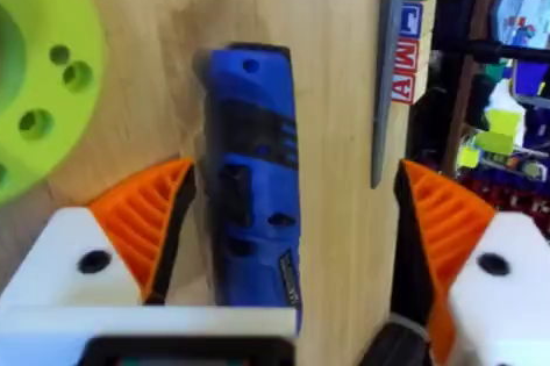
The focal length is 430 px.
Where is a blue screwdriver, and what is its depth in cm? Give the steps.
Pixel: (251, 181)
Edge pixels: (204, 187), (297, 184)
Size in pixels = sqrt((297 - 204)^2 + (187 - 184)^2) = 93 px
Real size: about 4.9 cm
Depth = focal length * real size / size in pixels = 430 * 4.9 / 93 = 22.7 cm
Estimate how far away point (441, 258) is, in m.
0.15
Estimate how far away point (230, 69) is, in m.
0.19
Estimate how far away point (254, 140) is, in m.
0.20
